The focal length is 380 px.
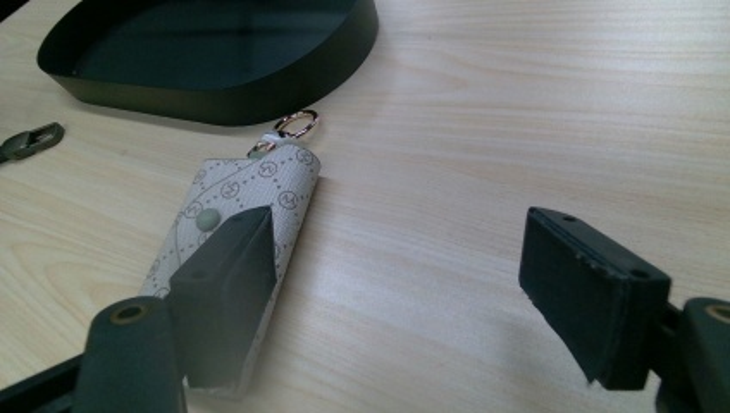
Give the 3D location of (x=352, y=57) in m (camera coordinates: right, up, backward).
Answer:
(-0.007, 0.089, -0.223)

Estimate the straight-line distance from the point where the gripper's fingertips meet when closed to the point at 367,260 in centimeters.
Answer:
5.2

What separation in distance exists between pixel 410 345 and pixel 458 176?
0.254 ft

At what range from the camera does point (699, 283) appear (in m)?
0.125

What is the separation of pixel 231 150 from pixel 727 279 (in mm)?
228

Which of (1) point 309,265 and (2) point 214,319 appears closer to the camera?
(2) point 214,319

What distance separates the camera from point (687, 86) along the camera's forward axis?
16.5 cm

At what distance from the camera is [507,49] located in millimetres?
207

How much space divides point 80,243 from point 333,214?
0.151m

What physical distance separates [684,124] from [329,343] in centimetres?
17.2

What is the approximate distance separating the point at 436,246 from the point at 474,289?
0.92 inches

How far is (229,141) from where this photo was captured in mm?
225

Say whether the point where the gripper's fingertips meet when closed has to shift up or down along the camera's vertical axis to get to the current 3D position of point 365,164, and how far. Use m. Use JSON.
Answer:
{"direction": "up", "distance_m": 0.028}

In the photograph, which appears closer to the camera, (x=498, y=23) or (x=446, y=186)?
(x=446, y=186)

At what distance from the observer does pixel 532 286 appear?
9.2cm

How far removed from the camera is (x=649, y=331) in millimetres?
65

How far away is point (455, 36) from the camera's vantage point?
0.223 m

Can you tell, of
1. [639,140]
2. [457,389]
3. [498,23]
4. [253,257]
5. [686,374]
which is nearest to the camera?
[686,374]

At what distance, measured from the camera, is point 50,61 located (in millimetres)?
311

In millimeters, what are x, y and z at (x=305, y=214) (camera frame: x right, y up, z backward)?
(-29, -4, -182)

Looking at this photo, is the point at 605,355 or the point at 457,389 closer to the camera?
the point at 605,355

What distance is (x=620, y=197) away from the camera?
0.147 m

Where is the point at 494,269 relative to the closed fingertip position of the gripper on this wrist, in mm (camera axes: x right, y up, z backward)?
(42, -18, -33)

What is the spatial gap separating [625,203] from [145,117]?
0.949ft

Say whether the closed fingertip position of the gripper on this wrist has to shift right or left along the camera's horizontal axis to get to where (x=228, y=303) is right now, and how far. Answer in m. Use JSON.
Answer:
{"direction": "left", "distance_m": 0.035}

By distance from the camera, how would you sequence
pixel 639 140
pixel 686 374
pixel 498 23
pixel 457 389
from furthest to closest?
pixel 498 23, pixel 639 140, pixel 457 389, pixel 686 374

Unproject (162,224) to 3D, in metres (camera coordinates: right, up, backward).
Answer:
(-0.109, -0.010, -0.202)
